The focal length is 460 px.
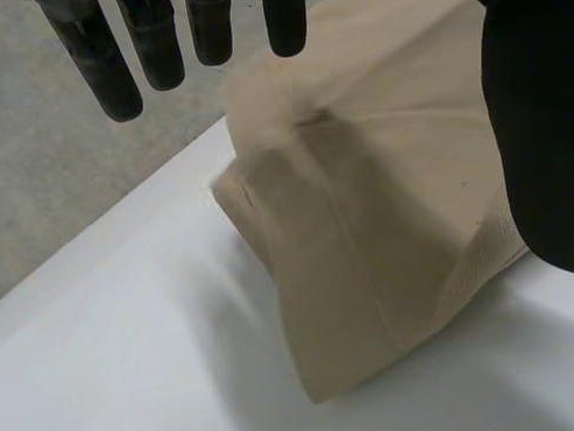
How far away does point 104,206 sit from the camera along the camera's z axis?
544 mm

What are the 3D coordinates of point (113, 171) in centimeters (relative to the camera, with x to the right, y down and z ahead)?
(-20.4, -5.2, 53.9)

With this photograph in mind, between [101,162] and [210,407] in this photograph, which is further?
[101,162]

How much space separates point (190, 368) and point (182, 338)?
0.028 meters

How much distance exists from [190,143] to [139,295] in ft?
0.910

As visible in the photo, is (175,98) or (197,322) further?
(175,98)

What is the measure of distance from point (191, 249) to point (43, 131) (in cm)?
28.3

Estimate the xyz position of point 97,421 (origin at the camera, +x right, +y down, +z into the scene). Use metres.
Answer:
(-0.101, 0.110, 0.245)

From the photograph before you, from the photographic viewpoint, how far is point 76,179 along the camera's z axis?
1.725 feet

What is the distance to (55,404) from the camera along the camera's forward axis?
0.920 ft

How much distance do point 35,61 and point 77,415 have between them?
383 millimetres

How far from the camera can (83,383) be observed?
28.1cm

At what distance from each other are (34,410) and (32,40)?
37.3 centimetres

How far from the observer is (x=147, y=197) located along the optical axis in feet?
1.615

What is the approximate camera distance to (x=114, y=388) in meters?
0.260

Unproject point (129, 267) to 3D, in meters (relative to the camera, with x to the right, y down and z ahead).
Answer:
(-0.128, 0.042, 0.375)

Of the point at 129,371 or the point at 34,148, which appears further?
the point at 34,148

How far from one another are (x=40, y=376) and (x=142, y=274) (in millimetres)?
96

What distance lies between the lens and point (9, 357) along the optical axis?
0.374 meters

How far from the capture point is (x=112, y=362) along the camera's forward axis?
281 millimetres

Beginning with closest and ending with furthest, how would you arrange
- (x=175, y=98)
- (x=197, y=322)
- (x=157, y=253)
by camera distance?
(x=197, y=322) < (x=157, y=253) < (x=175, y=98)

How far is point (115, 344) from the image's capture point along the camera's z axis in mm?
295

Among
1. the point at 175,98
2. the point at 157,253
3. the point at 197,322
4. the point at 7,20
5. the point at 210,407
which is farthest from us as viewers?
the point at 175,98
